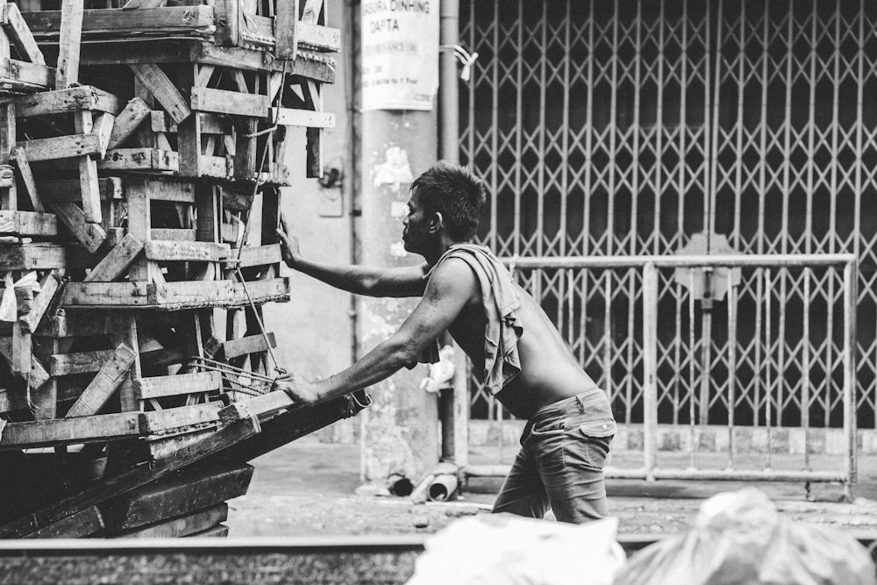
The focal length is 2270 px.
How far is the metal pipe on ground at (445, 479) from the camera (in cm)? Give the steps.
Opposite edges: (443, 461), (443, 501)
Real size ~ 22.2 cm
Size in pixels = 501 - 461 = 40 px
Depth = focal length * real size / size in pixels = 2270 * 22.2 / 40 = 1259.8 cm
